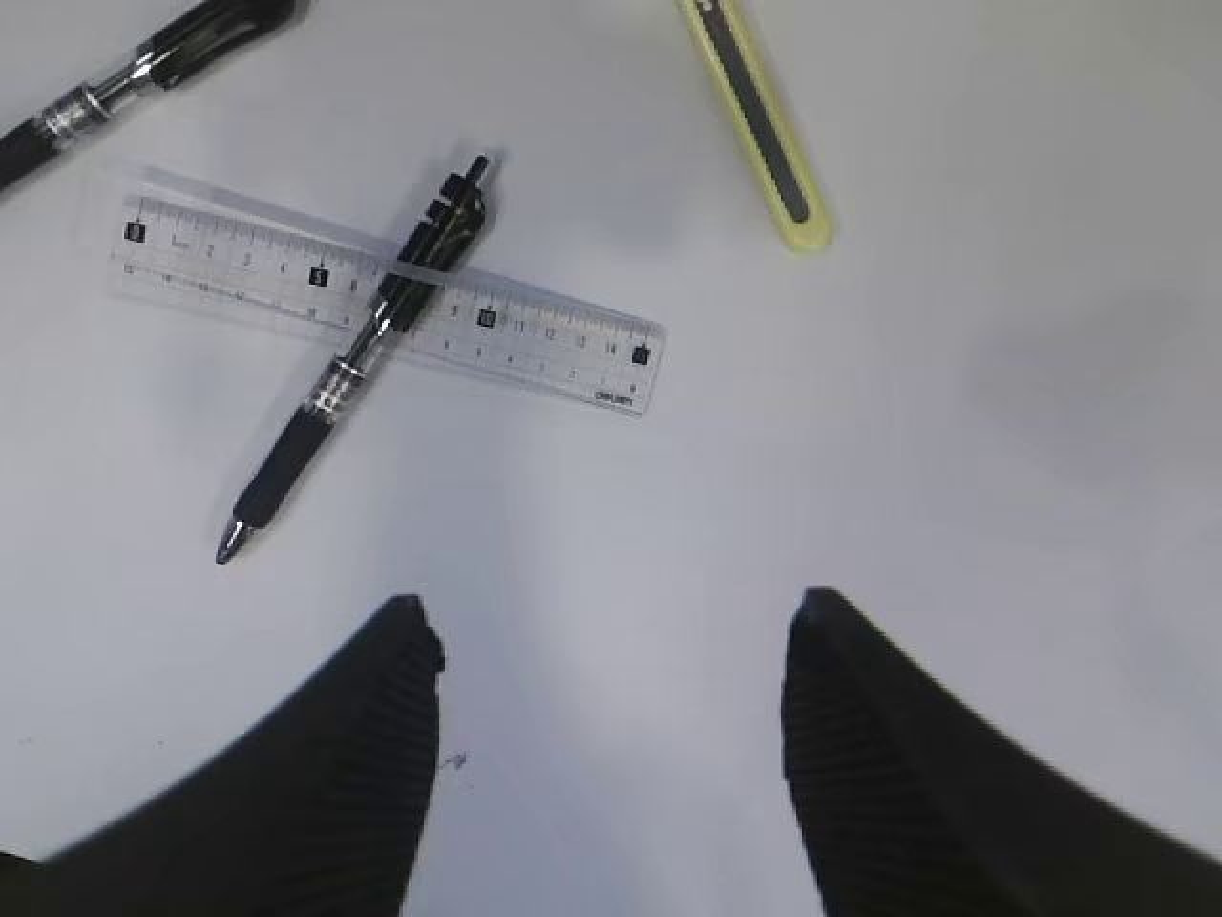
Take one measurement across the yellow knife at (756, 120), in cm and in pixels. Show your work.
Real size ≈ 1.7 cm
Endpoints: (735, 130), (784, 108)
Size in pixels = √((784 − 735)² + (130 − 108)²) = 54 px
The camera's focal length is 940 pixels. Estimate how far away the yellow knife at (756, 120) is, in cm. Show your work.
Distance from the camera = focal length × real size / size in pixels = 940 × 1.7 / 54 = 29.6 cm
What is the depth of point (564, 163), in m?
0.290
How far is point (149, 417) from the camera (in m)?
0.290
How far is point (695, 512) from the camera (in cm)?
30.4
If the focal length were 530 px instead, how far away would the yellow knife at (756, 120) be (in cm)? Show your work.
Distance from the camera = focal length × real size / size in pixels = 530 × 1.7 / 54 = 16.7 cm
